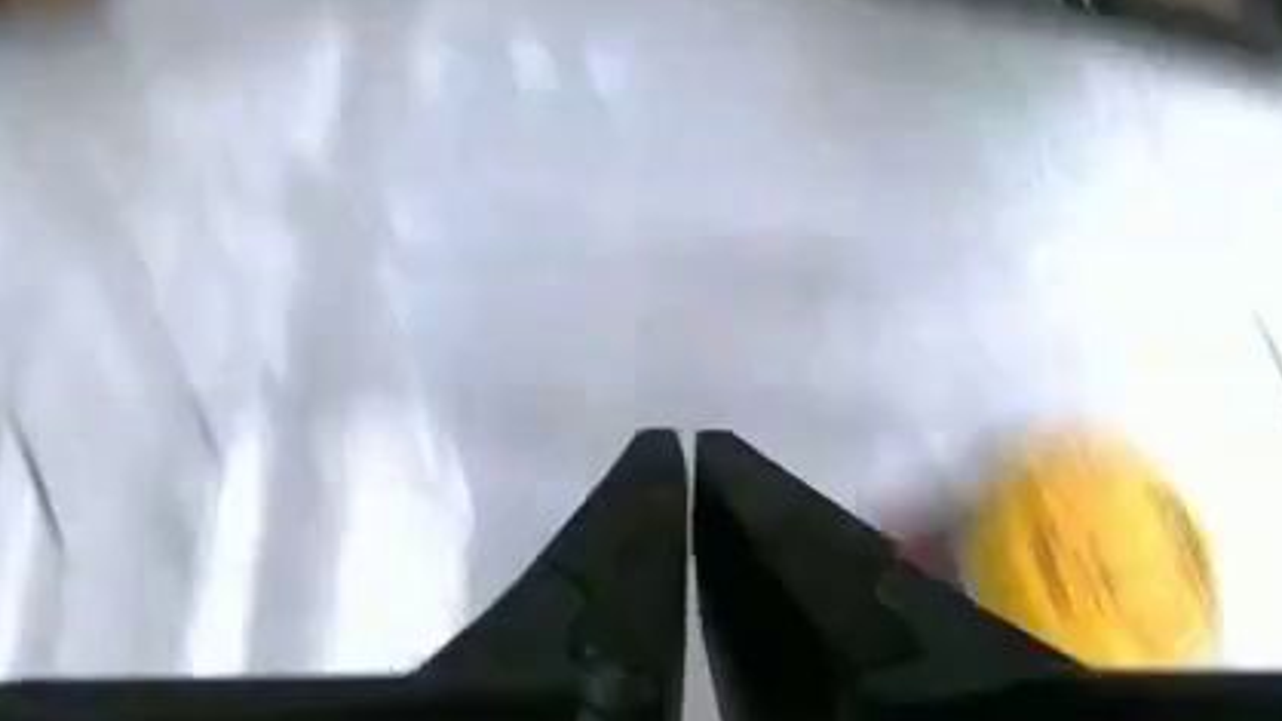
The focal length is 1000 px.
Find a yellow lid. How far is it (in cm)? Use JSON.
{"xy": [1087, 569], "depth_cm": 17.9}
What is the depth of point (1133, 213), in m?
0.38
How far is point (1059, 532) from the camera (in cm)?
18.1
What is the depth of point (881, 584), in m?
0.07
